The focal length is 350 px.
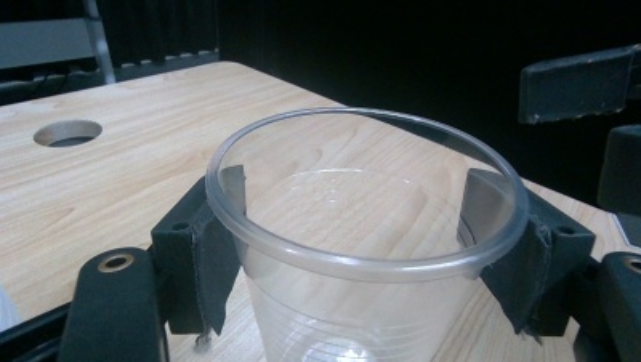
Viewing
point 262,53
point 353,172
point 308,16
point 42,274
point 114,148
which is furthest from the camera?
point 262,53

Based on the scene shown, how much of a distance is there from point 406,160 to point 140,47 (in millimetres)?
2323

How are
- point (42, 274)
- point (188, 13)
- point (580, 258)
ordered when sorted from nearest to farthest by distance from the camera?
point (580, 258)
point (42, 274)
point (188, 13)

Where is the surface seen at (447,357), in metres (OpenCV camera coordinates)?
(0.064, 0.088, 0.172)

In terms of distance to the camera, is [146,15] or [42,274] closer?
[42,274]

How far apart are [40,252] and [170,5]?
2.250 m

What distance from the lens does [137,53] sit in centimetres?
201.3

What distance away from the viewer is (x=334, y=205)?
10.5 cm

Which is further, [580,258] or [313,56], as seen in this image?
[313,56]

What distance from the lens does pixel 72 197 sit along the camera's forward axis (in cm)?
23.3

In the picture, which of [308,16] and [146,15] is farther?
[146,15]

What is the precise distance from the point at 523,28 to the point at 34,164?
0.778 meters

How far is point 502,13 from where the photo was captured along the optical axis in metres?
0.679

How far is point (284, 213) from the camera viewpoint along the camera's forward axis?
0.101 meters

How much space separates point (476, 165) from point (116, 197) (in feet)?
0.777

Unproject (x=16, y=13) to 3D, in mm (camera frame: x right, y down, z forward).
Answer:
(-1269, -701, 1444)

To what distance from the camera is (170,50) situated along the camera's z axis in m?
2.160

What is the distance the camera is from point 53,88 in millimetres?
1620

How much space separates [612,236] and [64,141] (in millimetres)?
474

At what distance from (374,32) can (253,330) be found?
0.906m

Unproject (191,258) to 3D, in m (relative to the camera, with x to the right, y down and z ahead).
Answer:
(-0.025, 0.015, 0.068)

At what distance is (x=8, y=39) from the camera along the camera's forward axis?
1219 millimetres

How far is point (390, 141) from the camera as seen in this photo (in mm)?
98
